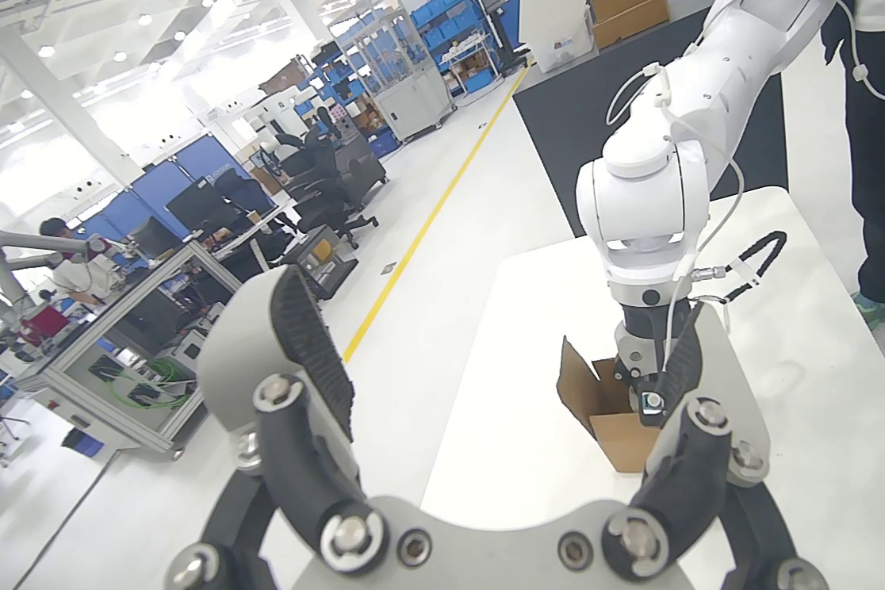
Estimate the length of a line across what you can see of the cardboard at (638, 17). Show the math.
Real size: about 21.0 cm
Opposite edges: (593, 37), (667, 5)
Size in the image = sqrt((667 - 593)^2 + (37 - 5)^2) = 81 px
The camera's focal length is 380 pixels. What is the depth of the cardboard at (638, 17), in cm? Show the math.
Depth = focal length * real size / size in the image = 380 * 21.0 / 81 = 98.5 cm
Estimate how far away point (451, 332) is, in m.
1.96
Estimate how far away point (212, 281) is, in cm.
302.8
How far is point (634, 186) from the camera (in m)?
0.30
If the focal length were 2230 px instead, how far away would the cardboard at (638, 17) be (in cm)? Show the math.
Depth = focal length * real size / size in the image = 2230 * 21.0 / 81 = 578.1 cm
